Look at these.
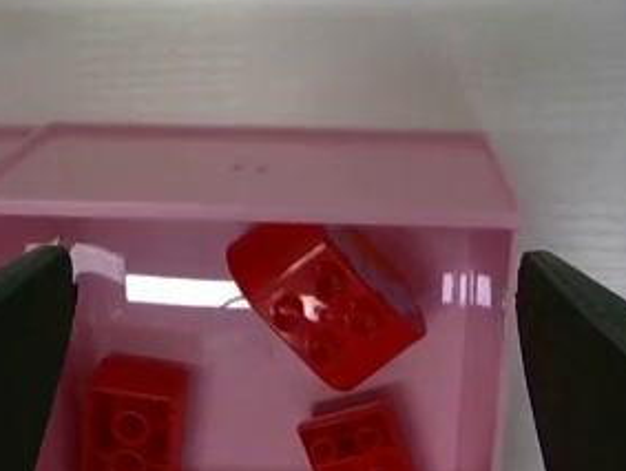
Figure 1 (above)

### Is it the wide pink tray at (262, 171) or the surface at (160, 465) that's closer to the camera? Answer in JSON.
{"estimate": "wide pink tray at (262, 171)"}

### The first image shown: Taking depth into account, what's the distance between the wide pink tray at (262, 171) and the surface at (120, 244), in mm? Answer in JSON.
{"estimate_mm": 78}

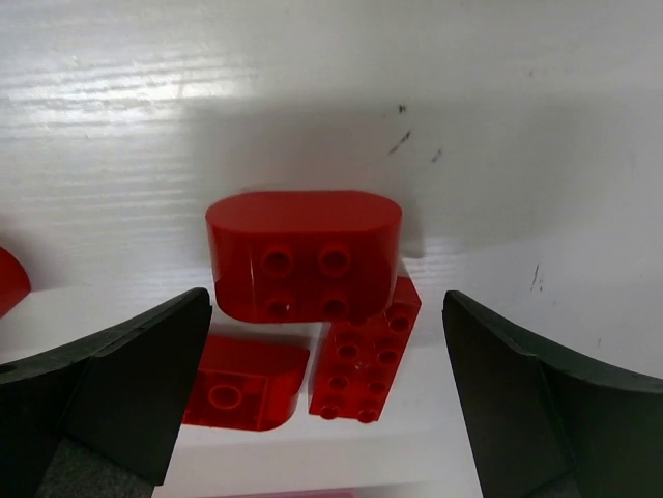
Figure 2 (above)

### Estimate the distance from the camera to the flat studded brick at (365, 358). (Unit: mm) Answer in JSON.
{"estimate_mm": 160}

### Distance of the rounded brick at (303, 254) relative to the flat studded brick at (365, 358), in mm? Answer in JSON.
{"estimate_mm": 63}

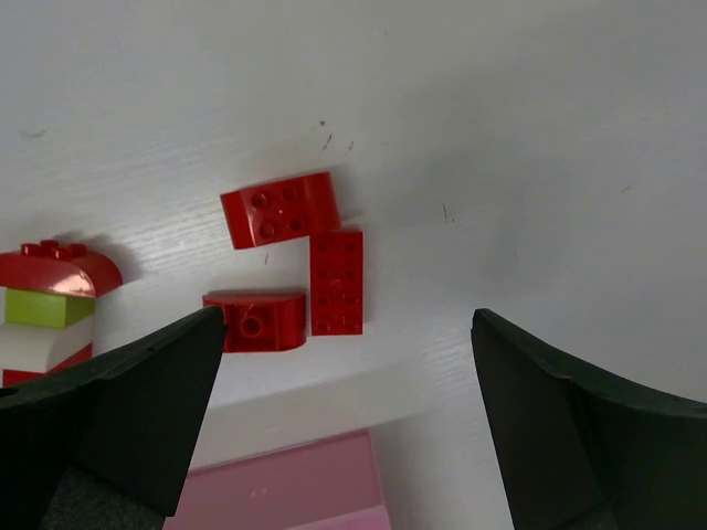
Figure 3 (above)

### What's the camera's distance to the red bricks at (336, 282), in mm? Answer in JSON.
{"estimate_mm": 256}

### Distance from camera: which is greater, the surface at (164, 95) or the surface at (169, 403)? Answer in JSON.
{"estimate": "surface at (164, 95)"}

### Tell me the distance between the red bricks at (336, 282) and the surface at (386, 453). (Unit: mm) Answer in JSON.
{"estimate_mm": 134}

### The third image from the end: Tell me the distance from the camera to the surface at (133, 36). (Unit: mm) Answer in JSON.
{"estimate_mm": 279}

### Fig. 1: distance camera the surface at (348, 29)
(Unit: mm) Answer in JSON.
{"estimate_mm": 274}

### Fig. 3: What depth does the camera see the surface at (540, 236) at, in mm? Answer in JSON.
{"estimate_mm": 283}

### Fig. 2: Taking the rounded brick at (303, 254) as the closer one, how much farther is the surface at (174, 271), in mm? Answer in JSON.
{"estimate_mm": 41}

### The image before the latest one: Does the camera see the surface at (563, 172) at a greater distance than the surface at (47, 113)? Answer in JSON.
{"estimate": true}

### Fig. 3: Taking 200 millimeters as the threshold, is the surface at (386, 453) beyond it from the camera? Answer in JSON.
{"estimate": true}

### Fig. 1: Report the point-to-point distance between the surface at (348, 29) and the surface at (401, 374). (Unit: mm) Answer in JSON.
{"estimate_mm": 125}

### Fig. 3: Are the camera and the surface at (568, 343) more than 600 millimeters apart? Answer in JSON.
{"estimate": false}

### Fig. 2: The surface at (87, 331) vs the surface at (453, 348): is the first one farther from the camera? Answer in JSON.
{"estimate": true}

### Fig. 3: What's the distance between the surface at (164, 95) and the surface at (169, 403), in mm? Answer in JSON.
{"estimate_mm": 203}

